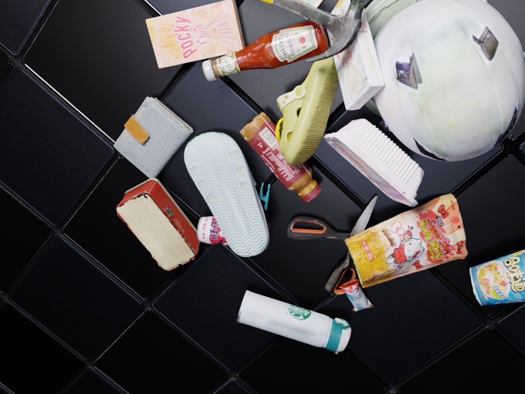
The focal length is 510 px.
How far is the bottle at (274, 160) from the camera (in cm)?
90.7
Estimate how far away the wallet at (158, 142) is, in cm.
94.9
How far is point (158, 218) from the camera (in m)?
0.944
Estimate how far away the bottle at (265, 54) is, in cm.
83.0
